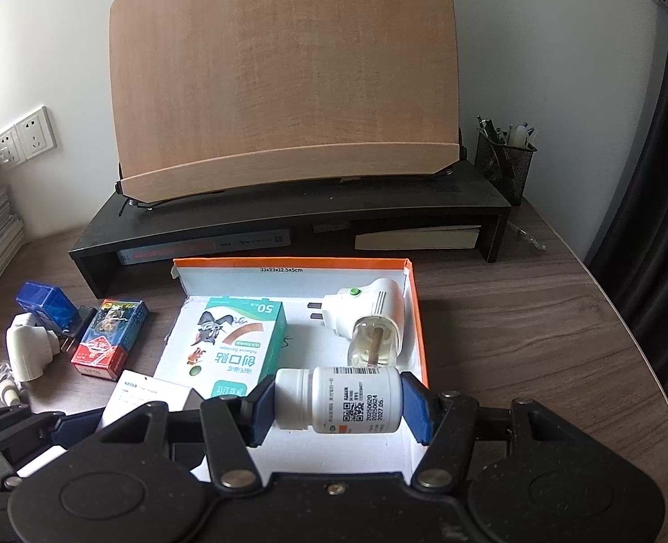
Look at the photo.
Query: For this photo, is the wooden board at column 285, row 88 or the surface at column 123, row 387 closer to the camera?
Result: the surface at column 123, row 387
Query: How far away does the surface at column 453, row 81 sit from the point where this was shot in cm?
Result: ~30.9 cm
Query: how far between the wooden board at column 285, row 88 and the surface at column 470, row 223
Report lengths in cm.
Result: ~24.6 cm
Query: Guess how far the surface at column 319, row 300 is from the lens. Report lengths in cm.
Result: ~31.6 cm
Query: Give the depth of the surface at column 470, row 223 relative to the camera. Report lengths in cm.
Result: ~35.3 cm
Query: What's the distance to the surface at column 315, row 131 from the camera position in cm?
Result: ~33.0 cm
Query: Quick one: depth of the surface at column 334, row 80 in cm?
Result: ~30.7 cm
